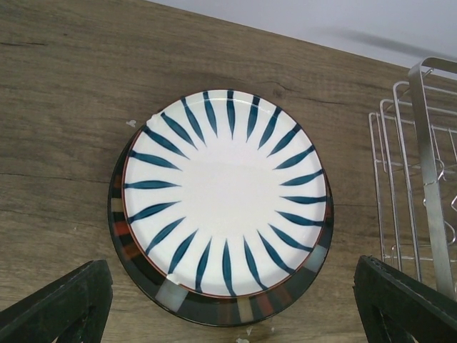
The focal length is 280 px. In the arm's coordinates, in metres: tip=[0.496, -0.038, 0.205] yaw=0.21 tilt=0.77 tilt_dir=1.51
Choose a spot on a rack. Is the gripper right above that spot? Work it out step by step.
Rack: at (429, 214)
Where the gripper would land: (186, 267)
Error right in the picture ≈ 0.195 m
Error up in the picture ≈ 0.041 m
Picture right, in the arm's axes = (cos(yaw), sin(yaw)) = (cos(0.21), sin(0.21)) = (0.978, 0.208)
Picture up, in the arm's axes = (-sin(yaw), cos(yaw)) = (-0.208, 0.978)
Move = error right * picture right + error up * picture up = 0.195 * (0.978, 0.208) + 0.041 * (-0.208, 0.978) = (0.182, 0.081) m
Goal = tip + move = (0.496, -0.038) + (0.182, 0.081) = (0.678, 0.043) m
Distance to move = sqrt(0.182^2 + 0.081^2) = 0.199 m
Lined up (within 0.02 m)? 0.199 >= 0.02, so no
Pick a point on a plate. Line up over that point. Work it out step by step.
Plate: at (224, 189)
Where the gripper would land: (186, 267)
Error right in the picture ≈ 0.034 m
Error up in the picture ≈ 0.074 m
Picture right, in the arm's axes = (cos(yaw), sin(yaw)) = (cos(0.21), sin(0.21)) = (0.978, 0.208)
Picture up, in the arm's axes = (-sin(yaw), cos(yaw)) = (-0.208, 0.978)
Move = error right * picture right + error up * picture up = 0.034 * (0.978, 0.208) + 0.074 * (-0.208, 0.978) = (0.018, 0.079) m
Goal = tip + move = (0.496, -0.038) + (0.018, 0.079) = (0.514, 0.041) m
Distance to move = sqrt(0.018^2 + 0.079^2) = 0.081 m
Lined up before the move (within 0.02 m)? 0.081 >= 0.02, so no
